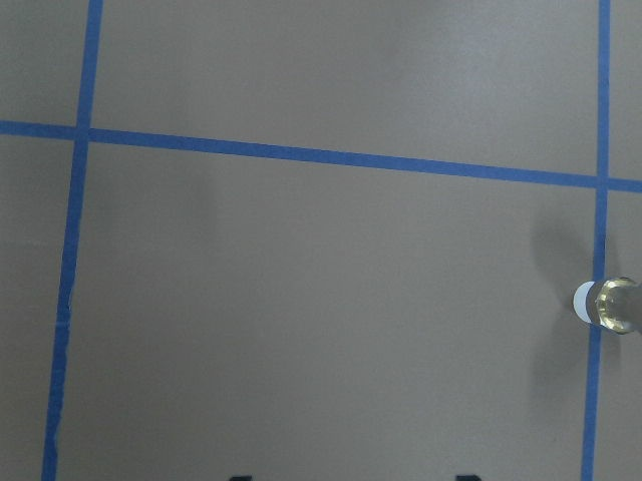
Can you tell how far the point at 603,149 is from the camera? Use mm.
Close to 376 mm.
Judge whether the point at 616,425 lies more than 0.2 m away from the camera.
yes
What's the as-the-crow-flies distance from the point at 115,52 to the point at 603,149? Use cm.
It comes to 38.7 cm.
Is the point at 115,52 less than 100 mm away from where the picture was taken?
no
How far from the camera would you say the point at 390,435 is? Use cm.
Somewhere near 35.0 cm.
